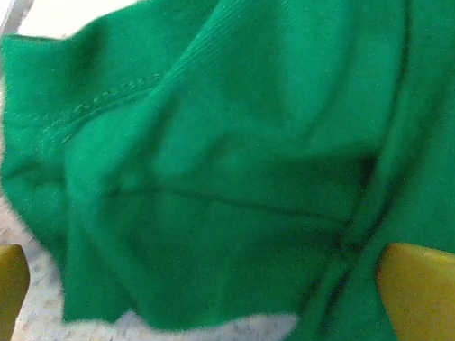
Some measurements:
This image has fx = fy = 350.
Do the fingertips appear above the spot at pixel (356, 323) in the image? yes
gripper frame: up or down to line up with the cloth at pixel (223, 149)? up
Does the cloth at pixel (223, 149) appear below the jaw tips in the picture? no
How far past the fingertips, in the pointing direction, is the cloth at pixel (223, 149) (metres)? 0.006 m
